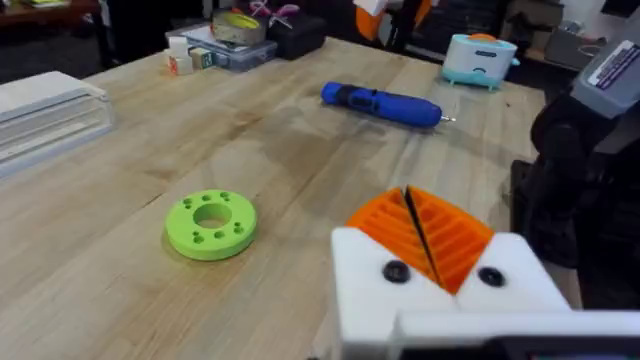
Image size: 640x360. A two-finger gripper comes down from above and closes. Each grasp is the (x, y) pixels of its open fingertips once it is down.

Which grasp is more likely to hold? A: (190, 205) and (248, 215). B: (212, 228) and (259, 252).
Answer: B

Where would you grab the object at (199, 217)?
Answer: [[191, 270], [209, 226]]

